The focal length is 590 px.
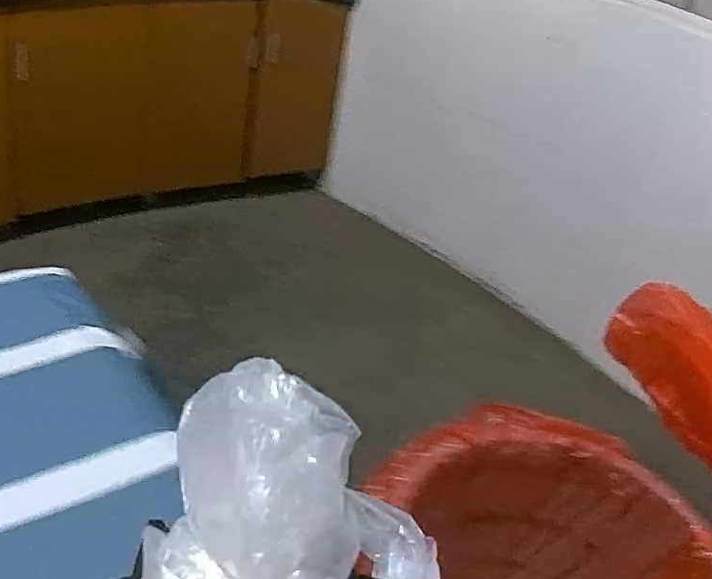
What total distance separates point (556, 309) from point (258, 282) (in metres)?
0.858

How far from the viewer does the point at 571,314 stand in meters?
1.608

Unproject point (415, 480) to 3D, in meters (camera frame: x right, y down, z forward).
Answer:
(0.039, 0.115, 0.346)

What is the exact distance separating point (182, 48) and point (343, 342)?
103.8cm

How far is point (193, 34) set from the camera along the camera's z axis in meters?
1.656

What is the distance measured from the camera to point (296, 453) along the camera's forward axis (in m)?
0.105

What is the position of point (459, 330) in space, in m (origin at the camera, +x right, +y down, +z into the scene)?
(0.280, 0.105, 1.564)

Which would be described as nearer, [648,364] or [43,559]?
[648,364]

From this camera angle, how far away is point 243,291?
1519 millimetres

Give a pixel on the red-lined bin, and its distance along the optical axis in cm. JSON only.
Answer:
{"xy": [580, 526], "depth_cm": 42.5}

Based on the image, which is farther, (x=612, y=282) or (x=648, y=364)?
(x=612, y=282)

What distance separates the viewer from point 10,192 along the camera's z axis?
148.7 centimetres

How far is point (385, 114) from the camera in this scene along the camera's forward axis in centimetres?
199.5

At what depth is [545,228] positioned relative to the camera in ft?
5.335

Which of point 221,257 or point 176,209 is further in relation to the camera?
point 176,209

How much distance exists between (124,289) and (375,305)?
66.8 centimetres

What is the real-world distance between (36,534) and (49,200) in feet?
5.218

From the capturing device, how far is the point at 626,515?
0.403m
